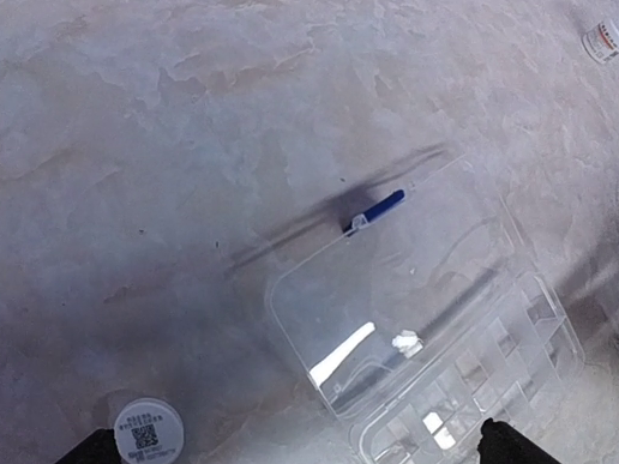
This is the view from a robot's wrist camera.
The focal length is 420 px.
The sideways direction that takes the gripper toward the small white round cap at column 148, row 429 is left.
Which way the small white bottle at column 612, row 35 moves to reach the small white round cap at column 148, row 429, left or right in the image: left.
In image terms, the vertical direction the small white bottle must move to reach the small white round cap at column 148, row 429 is down.
